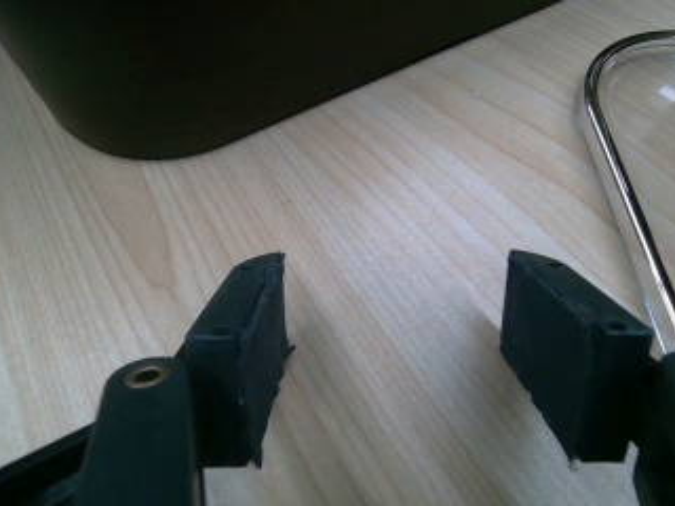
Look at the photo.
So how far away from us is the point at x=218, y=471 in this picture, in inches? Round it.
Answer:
4in from the camera.
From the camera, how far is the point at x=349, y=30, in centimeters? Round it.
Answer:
The camera is 13cm from the point at x=349, y=30.
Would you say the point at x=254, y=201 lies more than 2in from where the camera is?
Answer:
Yes
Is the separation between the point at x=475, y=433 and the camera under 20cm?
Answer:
Yes
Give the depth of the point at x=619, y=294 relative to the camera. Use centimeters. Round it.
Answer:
Approximately 11cm.
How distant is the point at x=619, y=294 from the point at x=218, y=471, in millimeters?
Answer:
Roughly 101mm.
